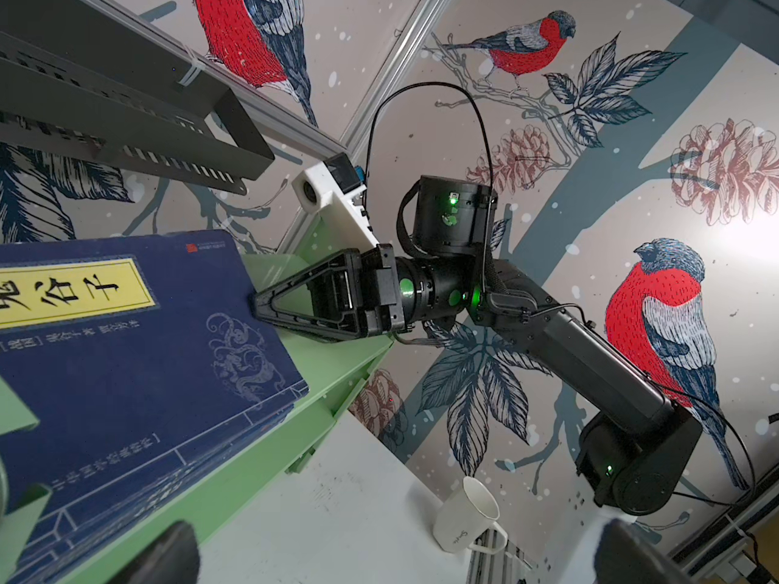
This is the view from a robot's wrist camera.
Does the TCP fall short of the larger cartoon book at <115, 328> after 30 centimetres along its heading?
No

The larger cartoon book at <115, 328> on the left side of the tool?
Yes

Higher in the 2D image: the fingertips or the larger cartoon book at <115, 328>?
The larger cartoon book at <115, 328>

